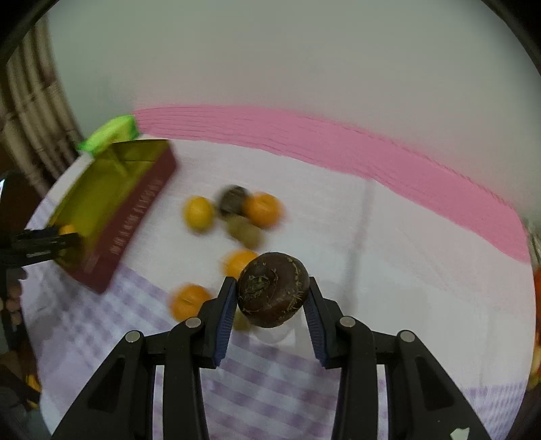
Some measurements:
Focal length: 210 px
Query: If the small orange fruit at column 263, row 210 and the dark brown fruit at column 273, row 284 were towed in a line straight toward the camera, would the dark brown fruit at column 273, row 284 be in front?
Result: Yes.
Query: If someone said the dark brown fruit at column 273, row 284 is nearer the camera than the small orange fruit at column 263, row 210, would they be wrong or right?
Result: Right.
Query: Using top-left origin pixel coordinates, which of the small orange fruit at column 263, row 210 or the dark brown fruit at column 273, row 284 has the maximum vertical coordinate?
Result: The dark brown fruit.
